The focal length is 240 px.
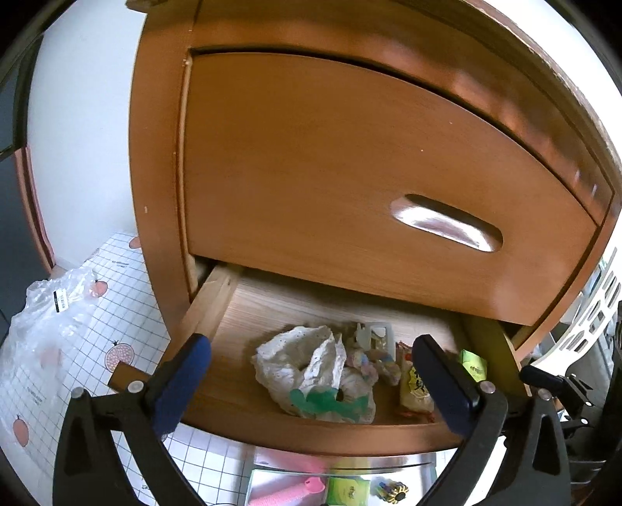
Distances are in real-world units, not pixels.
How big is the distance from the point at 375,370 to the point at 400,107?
0.207 meters

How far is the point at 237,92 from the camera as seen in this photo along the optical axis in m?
0.102

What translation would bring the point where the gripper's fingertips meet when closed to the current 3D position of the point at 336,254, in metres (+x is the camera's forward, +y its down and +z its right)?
(0.032, -0.042, 0.018)

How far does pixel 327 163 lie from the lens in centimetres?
12.5

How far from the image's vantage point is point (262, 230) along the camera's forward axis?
157mm

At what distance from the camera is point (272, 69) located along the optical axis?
9.4cm

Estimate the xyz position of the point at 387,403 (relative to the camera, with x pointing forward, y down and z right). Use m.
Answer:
(0.196, 0.135, 0.076)

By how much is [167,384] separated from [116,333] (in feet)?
1.530

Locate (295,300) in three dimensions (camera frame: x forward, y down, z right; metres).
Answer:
(0.293, 0.043, -0.018)

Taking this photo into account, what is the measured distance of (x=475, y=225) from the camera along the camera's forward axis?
0.135m

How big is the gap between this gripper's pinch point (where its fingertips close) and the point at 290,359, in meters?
0.099

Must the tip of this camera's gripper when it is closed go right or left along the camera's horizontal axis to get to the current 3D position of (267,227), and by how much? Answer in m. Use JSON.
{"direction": "left", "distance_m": 0.028}

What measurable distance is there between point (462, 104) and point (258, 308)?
271mm

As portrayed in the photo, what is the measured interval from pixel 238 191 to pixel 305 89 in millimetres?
74

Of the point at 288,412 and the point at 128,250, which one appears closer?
the point at 288,412

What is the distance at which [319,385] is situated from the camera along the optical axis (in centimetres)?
17.9

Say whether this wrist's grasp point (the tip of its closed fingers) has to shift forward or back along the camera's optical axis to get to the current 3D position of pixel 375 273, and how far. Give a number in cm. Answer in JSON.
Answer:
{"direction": "forward", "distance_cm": 3.8}

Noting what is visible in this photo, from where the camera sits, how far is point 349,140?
0.380 feet

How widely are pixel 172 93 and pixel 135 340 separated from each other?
1.483 ft

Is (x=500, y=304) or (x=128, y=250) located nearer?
(x=500, y=304)

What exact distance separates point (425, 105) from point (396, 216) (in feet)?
0.232

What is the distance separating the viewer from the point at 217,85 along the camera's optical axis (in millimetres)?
99

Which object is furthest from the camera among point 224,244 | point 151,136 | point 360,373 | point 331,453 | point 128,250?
point 128,250

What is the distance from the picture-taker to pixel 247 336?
0.782 feet

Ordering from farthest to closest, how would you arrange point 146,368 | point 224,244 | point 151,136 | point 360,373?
point 146,368 → point 360,373 → point 224,244 → point 151,136

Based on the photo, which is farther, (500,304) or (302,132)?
(500,304)

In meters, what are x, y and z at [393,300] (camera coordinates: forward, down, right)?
(0.328, 0.051, 0.120)
